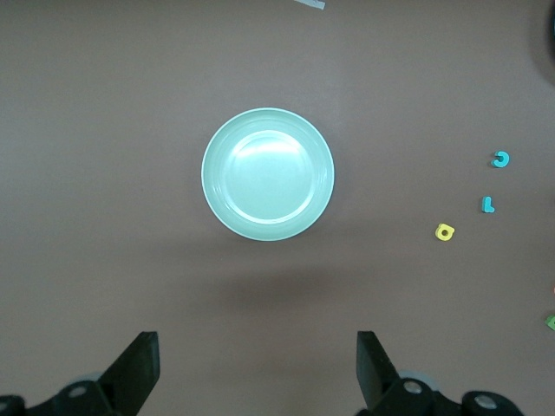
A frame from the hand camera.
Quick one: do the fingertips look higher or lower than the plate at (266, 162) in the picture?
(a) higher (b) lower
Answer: (b)
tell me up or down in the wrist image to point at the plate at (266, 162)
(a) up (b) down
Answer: (a)
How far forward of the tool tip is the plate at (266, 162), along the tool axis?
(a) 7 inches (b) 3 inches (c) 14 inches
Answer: (c)
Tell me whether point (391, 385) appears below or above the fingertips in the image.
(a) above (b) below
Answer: (b)
